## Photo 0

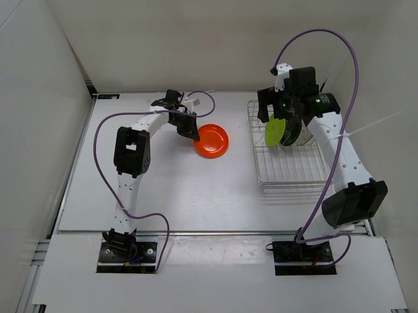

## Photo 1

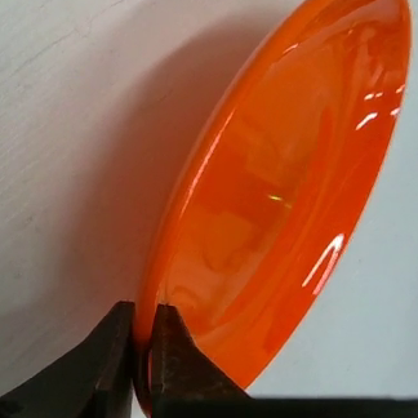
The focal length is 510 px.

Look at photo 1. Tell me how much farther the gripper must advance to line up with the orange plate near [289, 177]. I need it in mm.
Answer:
Moving straight along its axis, the tool tip reaches the level of the orange plate near [289, 177] after 63 mm.
